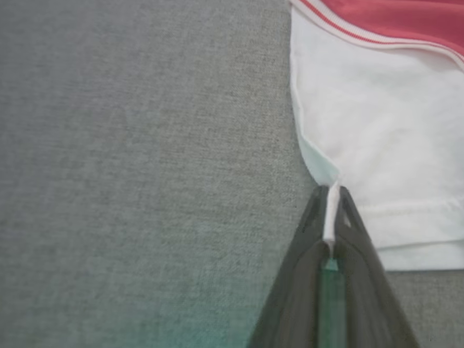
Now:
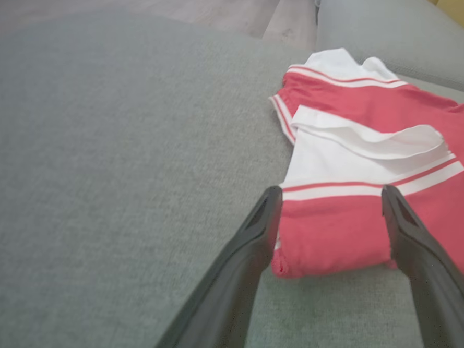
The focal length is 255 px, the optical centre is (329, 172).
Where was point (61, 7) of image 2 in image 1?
out of view
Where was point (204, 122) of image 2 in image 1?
[151, 33]
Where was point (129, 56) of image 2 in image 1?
out of view
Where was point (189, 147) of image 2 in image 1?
[123, 74]
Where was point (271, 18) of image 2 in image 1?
out of view
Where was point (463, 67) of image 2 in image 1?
out of view
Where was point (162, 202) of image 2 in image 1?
[71, 168]
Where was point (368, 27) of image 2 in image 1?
out of view
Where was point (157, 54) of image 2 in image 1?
out of view
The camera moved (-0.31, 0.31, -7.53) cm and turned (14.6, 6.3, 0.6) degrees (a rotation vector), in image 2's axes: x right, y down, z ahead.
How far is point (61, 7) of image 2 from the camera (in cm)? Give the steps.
Match in image 1: out of view, so can't triangulate
Depth ≈ 97.0 cm
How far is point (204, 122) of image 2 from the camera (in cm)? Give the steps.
Match in image 1: (151, 33)
Lens distortion: too large to triangulate
Depth ≈ 20.1 cm
